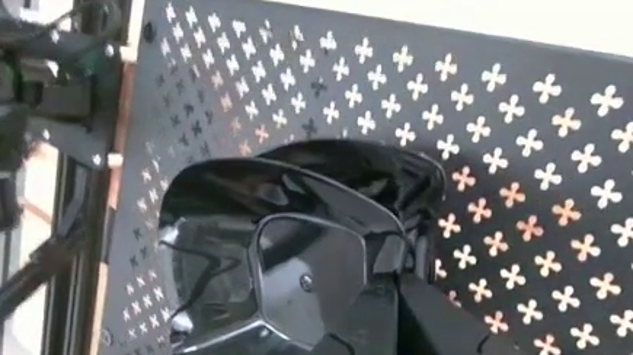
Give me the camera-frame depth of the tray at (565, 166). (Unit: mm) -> 128
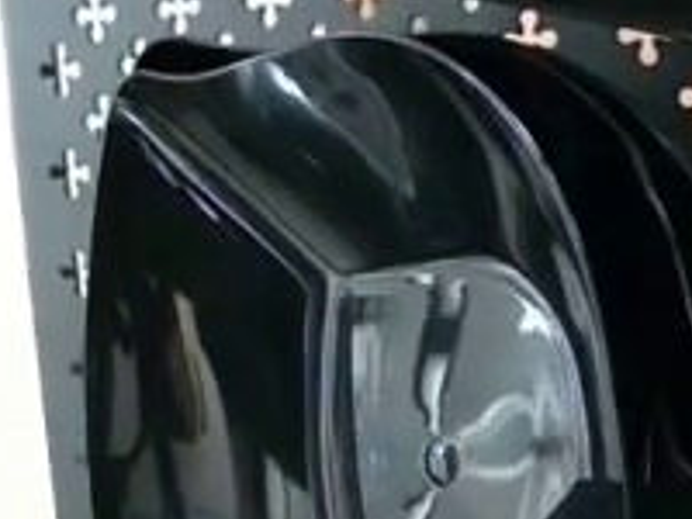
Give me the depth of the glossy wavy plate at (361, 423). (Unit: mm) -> 130
